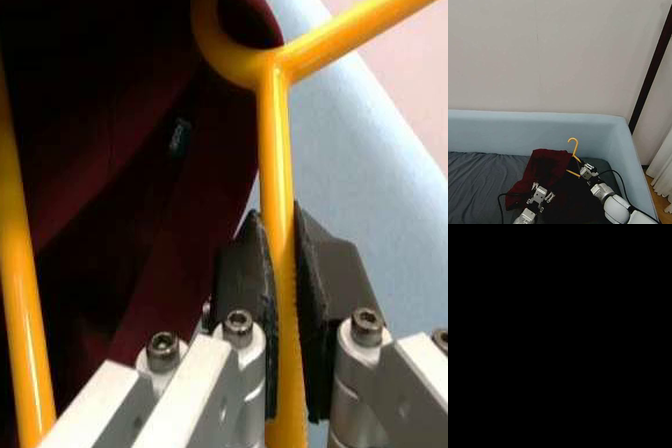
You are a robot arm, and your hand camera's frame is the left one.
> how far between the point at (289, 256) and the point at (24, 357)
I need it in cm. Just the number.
9.1
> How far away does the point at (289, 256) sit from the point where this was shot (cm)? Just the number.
12.4
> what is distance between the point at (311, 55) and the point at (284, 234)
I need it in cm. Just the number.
5.2
